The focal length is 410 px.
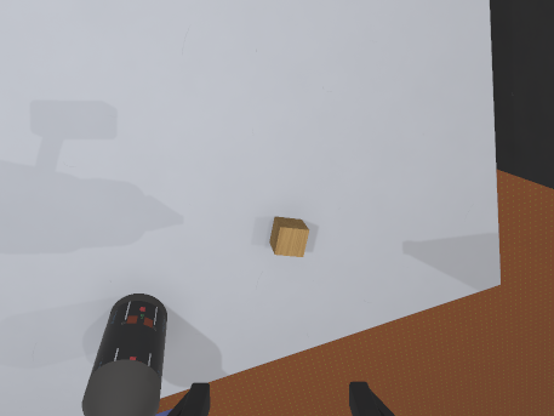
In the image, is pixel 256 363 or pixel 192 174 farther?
pixel 256 363

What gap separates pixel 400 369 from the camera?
182.1cm

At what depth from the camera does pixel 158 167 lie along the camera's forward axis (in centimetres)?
39.7

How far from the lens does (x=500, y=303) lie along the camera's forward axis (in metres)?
1.803

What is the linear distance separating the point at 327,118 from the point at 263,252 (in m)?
0.159

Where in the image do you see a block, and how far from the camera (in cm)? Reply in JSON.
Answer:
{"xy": [289, 237], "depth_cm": 41.6}

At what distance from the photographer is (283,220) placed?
43.2 centimetres

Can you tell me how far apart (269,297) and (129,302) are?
155 millimetres

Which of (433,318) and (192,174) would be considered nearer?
(192,174)

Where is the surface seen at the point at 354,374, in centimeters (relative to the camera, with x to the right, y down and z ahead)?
(33.7, 72.3, 177.8)

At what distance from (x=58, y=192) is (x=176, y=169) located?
0.372ft

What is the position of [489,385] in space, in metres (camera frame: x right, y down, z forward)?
(1.011, 0.844, 1.964)

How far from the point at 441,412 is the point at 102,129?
2.134m

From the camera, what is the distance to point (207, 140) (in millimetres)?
398

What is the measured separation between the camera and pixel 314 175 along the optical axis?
1.418 feet

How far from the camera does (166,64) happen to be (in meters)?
0.369

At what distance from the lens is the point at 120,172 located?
39.2 cm

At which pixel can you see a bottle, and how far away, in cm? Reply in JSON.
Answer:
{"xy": [126, 371], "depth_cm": 32.7}
